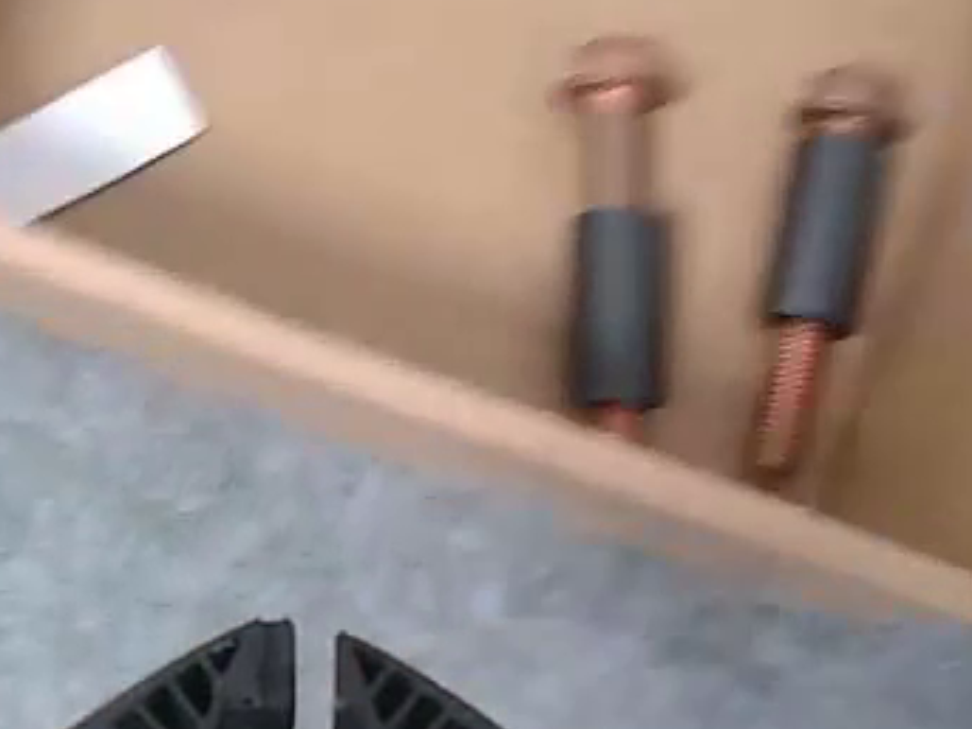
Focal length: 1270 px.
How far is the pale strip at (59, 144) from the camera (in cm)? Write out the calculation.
Actual span ~ 1.9 cm
Edges: (40, 107), (88, 198)
Apparent span = sqrt((88 - 40)**2 + (198 - 107)**2) = 103 px
Distance from the camera = focal length * actual span / apparent span = 1270 * 1.9 / 103 = 23.4 cm
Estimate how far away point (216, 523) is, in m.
0.232
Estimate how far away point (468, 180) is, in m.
0.239
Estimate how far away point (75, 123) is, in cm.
23.4
